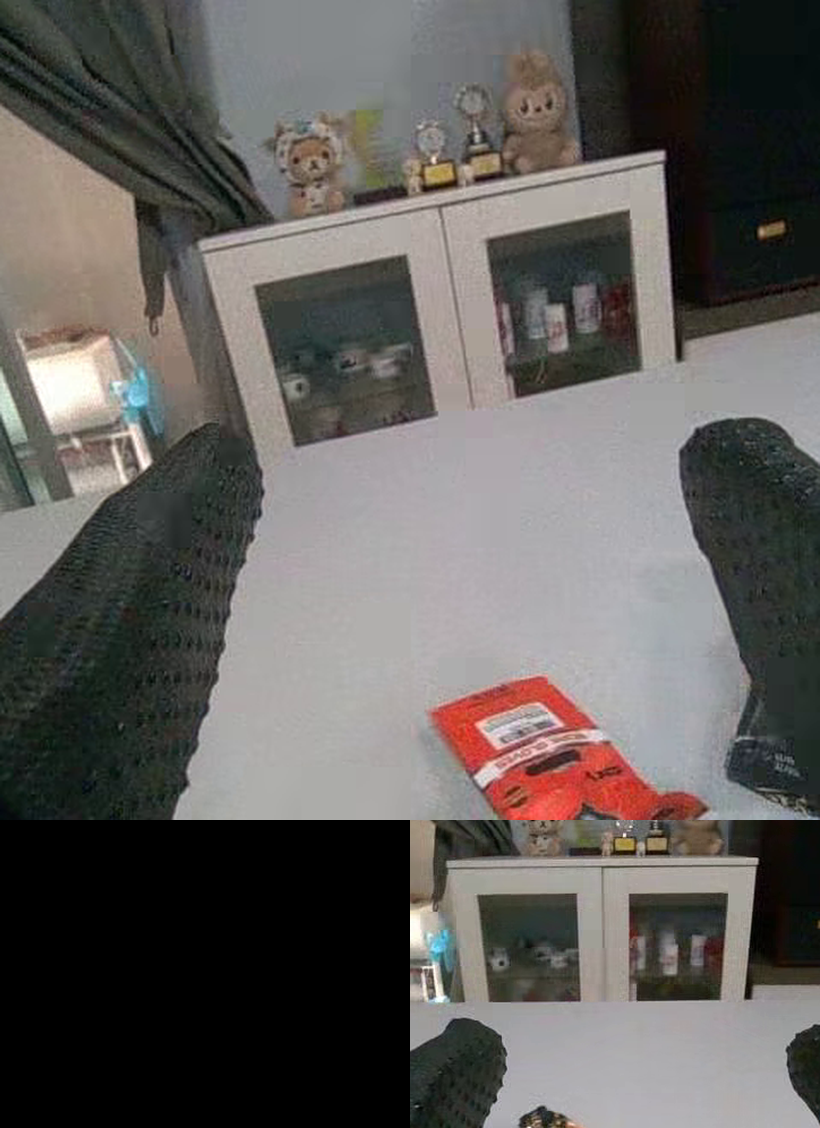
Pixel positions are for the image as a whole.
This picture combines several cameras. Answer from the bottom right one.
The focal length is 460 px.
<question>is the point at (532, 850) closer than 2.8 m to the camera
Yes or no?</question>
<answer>Yes</answer>
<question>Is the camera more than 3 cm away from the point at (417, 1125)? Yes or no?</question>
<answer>Yes</answer>
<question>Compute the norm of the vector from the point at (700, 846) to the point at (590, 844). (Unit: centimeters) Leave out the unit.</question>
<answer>28.6</answer>
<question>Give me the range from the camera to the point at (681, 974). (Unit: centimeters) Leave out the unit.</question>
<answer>108.7</answer>
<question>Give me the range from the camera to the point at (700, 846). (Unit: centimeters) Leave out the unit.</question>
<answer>120.3</answer>
